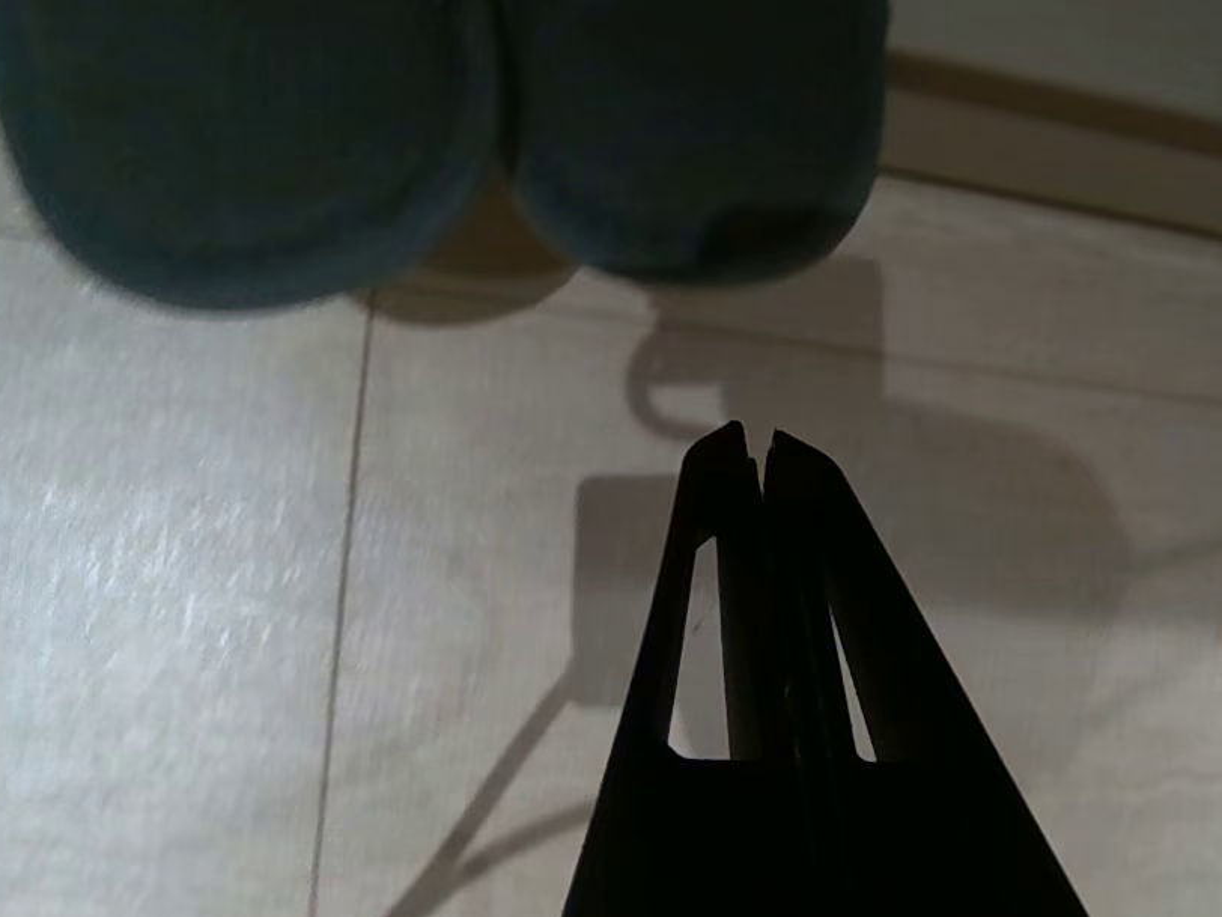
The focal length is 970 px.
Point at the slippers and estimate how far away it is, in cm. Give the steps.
Location: (318, 116)
Endpoints: (3, 129), (495, 129)
Apparent size = 495 - 3 = 492 px
Actual size ≈ 7.3 cm
Depth = focal length · actual size / apparent size = 970 · 7.3 / 492 = 14.4 cm
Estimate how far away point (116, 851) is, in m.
0.24
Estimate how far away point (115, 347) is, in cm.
23.3
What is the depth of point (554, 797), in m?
0.26
